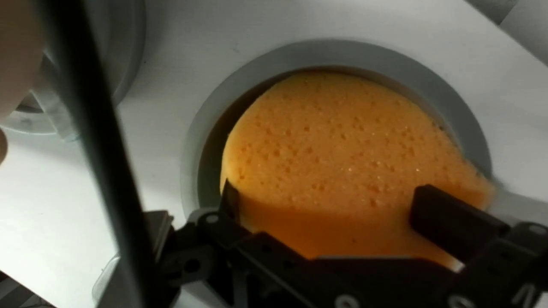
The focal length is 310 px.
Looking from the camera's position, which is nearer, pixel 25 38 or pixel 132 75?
pixel 25 38

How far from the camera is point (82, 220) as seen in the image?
0.202 metres

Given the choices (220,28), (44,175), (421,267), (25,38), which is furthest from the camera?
(44,175)

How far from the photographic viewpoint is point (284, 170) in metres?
0.140

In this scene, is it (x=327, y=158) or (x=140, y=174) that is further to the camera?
(x=140, y=174)

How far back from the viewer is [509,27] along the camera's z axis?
140 millimetres

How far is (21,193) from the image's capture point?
0.663ft

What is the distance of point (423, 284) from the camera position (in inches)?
3.27

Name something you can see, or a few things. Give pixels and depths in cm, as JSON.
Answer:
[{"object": "round grey sink", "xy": [334, 49], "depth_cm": 14.6}, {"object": "orange sponge", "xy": [343, 137], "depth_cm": 14.5}]

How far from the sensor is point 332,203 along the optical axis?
136 millimetres

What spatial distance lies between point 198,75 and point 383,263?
0.125 m

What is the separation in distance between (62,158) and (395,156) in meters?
0.191

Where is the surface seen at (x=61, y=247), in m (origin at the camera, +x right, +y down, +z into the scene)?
(-0.142, 0.062, 0.210)

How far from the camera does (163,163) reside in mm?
183

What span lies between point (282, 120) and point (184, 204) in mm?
85

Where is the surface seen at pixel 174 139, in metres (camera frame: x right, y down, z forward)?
(-0.056, -0.009, 0.177)

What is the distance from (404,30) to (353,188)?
0.241 feet

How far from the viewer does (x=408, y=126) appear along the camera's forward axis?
14.8 cm
